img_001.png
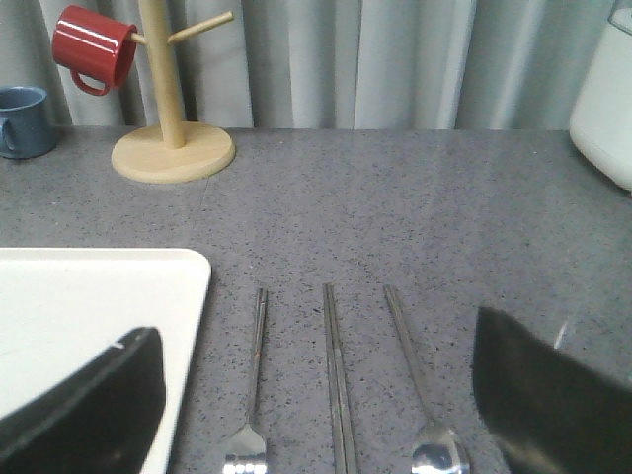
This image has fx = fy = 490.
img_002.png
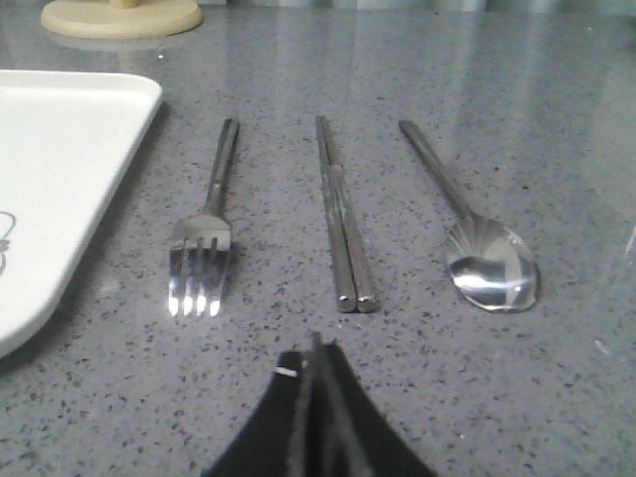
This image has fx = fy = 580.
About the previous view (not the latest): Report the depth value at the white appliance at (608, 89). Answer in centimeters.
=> ~54.1 centimetres.
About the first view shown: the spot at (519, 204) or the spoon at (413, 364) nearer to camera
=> The spoon at (413, 364).
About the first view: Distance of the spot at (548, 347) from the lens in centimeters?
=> ~9.7 centimetres.
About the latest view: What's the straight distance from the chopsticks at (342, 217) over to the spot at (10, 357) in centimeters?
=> ~14.5 centimetres.
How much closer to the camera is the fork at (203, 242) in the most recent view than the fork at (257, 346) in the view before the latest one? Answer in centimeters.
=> 13.9 centimetres.
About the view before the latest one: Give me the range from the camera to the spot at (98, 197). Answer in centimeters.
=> ~53.6 centimetres.
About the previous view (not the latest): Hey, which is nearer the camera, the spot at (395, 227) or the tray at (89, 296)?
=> The tray at (89, 296).
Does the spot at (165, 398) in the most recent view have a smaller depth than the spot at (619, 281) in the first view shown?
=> Yep.
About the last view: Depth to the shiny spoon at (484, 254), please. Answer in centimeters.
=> ~25.5 centimetres.
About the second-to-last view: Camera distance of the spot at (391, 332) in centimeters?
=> ~38.7 centimetres.
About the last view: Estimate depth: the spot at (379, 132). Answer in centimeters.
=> ~36.2 centimetres.
